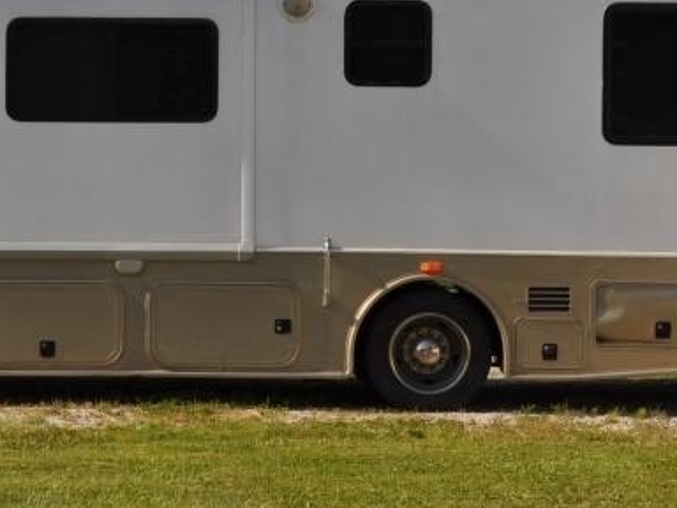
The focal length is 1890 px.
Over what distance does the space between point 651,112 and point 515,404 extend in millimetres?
2204

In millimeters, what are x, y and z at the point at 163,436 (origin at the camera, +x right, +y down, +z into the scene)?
(-997, 1035, 10798)

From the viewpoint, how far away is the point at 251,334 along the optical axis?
1221cm

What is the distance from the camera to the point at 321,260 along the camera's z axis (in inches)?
481

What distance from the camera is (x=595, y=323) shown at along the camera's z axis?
12414 millimetres

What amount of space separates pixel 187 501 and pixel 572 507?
167 cm

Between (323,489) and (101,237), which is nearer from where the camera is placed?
(323,489)

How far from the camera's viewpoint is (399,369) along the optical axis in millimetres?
12437

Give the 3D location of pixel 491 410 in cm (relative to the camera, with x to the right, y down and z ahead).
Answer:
(99, 102, 1267)

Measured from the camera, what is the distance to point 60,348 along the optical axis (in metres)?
12.2

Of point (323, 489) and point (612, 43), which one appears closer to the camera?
point (323, 489)

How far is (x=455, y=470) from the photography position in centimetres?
942

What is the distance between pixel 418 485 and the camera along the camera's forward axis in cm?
890

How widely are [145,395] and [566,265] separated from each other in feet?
9.60

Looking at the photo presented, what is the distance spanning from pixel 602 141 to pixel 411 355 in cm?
185

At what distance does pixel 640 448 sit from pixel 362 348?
2401mm

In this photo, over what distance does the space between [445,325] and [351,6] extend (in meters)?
2.16

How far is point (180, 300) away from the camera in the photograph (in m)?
12.2

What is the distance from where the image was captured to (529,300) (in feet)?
40.6

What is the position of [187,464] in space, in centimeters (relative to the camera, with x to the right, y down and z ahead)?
(-76, 106, 956)

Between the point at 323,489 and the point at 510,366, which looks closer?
the point at 323,489
